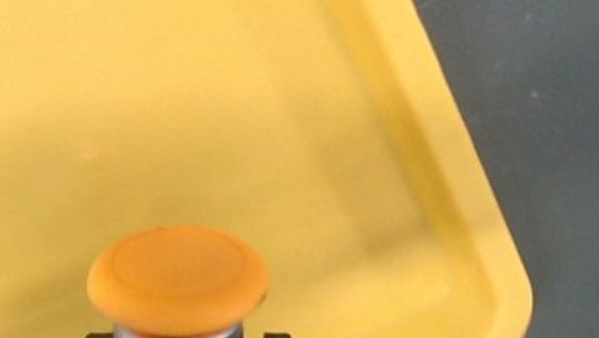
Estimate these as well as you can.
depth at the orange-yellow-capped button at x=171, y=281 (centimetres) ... 13
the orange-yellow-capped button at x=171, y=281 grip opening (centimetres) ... 4
